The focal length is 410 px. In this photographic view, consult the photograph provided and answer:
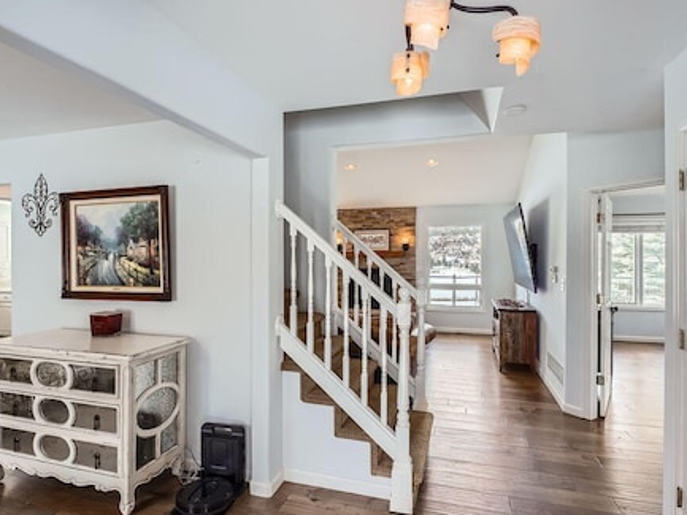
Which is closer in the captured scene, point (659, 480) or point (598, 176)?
point (659, 480)

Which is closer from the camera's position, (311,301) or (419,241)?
(311,301)

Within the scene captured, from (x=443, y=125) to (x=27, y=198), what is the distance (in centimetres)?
318

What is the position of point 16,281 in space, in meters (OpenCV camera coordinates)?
(-2.51, 0.18, 3.14)

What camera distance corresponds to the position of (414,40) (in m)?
1.16

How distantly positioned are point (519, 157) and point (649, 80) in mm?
3767

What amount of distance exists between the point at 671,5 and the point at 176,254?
9.21 ft

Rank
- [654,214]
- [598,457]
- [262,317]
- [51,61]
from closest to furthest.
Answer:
[51,61] < [262,317] < [598,457] < [654,214]

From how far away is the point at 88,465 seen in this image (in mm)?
2349

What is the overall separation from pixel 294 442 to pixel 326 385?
0.49m

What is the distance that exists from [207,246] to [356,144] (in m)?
1.36

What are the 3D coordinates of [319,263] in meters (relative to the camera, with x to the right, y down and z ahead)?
(-0.20, 0.05, 3.32)

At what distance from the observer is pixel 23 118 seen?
2.71m

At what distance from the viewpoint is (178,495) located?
92.2 inches

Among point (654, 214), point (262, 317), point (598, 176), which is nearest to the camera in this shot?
point (262, 317)

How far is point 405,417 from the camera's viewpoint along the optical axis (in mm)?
2322

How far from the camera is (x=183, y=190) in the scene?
2.75 metres

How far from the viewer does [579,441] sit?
3236mm

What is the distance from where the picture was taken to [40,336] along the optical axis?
8.84ft

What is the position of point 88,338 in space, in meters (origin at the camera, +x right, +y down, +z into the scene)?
(-1.67, 0.53, 2.67)

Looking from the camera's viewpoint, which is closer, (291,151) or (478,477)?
(478,477)

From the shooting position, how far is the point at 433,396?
166 inches

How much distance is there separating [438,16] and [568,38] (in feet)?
3.38
